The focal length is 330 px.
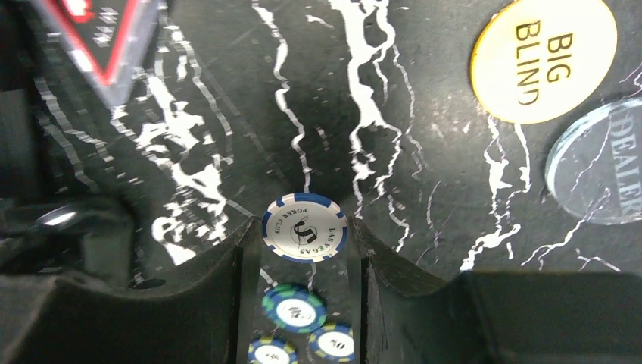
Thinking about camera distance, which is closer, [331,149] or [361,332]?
[361,332]

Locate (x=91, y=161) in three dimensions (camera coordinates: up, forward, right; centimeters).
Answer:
(1.4, 19.4, -13.7)

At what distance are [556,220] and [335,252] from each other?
0.11m

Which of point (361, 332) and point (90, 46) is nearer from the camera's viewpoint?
point (361, 332)

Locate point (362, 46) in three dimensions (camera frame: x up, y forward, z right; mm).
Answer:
(59, 140, 17)

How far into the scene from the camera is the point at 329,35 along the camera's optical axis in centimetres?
14.0

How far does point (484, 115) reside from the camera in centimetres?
14.6

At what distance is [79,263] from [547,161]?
0.28 metres

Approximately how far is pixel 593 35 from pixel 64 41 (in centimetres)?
23.0

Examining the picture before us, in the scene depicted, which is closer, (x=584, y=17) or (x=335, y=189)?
(x=584, y=17)

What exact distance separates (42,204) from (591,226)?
28.3 centimetres

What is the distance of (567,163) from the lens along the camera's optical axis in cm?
14.6

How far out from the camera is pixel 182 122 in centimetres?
17.1

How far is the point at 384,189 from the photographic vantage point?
0.17 metres

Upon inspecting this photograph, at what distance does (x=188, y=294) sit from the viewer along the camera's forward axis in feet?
0.20

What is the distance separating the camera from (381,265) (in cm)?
8.7

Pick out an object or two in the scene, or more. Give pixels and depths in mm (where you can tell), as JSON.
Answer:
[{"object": "clear DEALER button", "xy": [594, 163]}, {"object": "yellow BIG BLIND button", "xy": [543, 57], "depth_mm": 126}]

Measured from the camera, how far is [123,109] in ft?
0.57
